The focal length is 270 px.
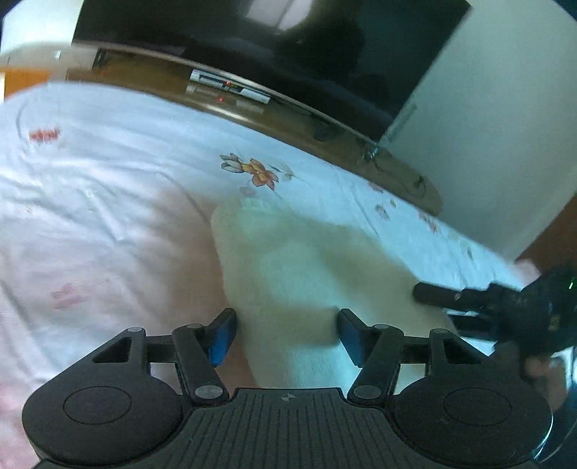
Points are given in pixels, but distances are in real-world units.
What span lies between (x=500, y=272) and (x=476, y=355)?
80.7 centimetres

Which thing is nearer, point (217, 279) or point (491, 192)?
point (217, 279)

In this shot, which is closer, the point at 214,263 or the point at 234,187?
the point at 214,263

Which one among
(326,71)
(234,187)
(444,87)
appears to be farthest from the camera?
(444,87)

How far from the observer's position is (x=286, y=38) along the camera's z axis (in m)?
0.599

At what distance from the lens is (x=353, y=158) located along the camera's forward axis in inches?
32.88

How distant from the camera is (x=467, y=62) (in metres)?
0.761

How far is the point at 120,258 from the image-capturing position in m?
0.141

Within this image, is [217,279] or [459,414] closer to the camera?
[459,414]

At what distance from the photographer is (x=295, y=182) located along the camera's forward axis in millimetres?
313

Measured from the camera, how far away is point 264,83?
0.703m

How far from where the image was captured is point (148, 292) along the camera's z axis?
0.458 feet

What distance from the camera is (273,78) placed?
69.2 centimetres

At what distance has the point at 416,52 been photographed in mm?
602

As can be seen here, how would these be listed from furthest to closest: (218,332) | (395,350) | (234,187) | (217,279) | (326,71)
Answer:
(326,71) > (234,187) > (217,279) > (218,332) > (395,350)

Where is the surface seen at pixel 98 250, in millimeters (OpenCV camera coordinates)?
(-116, 0, 135)

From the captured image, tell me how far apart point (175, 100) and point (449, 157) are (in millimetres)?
1236

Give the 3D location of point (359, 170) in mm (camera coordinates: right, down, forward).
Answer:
(215, -244, 776)

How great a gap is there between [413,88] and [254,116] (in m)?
0.530

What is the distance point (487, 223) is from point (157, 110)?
185.0 cm

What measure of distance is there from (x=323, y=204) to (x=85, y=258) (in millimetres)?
248

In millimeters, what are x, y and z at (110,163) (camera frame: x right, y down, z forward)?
(-149, -73, 182)

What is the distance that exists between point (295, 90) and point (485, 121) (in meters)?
0.994
